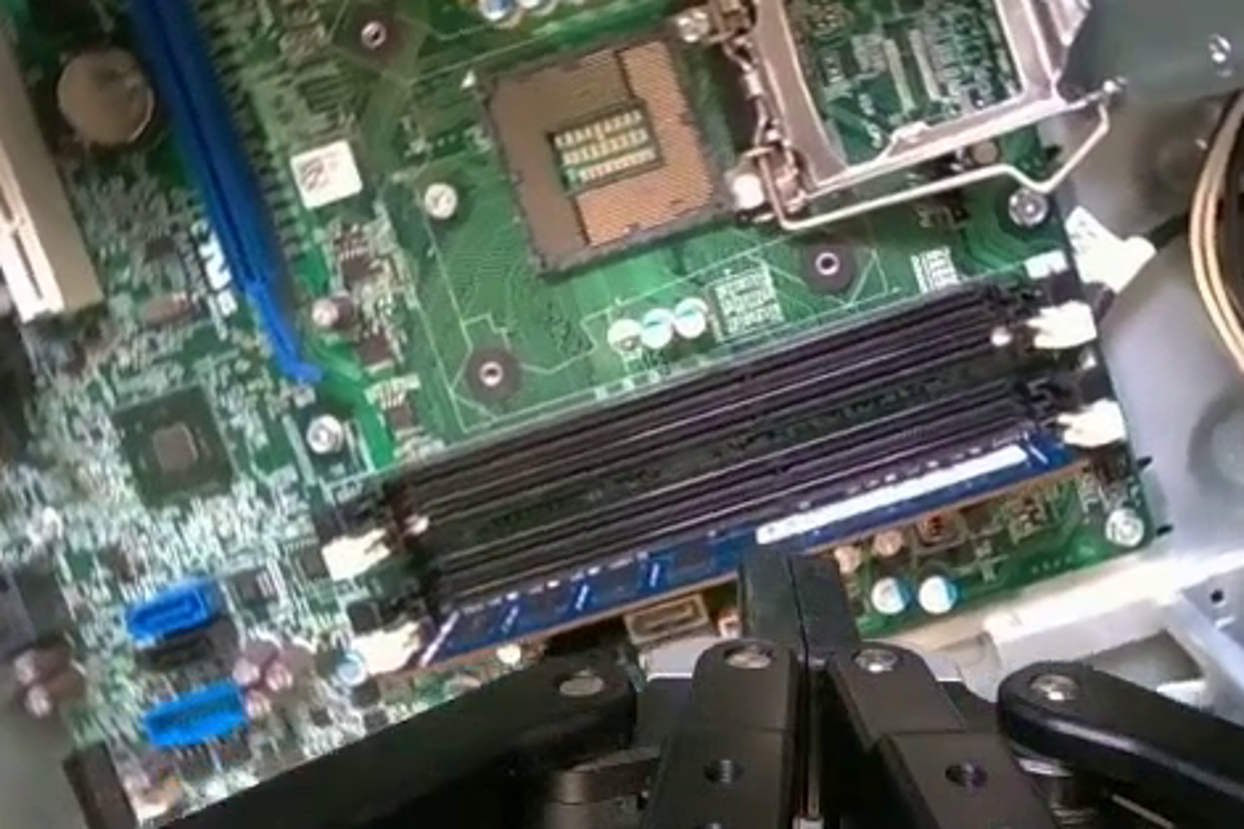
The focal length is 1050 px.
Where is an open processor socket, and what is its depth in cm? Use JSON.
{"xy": [603, 146], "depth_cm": 21.8}
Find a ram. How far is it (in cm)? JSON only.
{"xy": [661, 590], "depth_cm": 19.4}
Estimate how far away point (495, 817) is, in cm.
10.0
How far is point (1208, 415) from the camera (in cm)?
23.3
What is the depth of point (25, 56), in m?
0.216
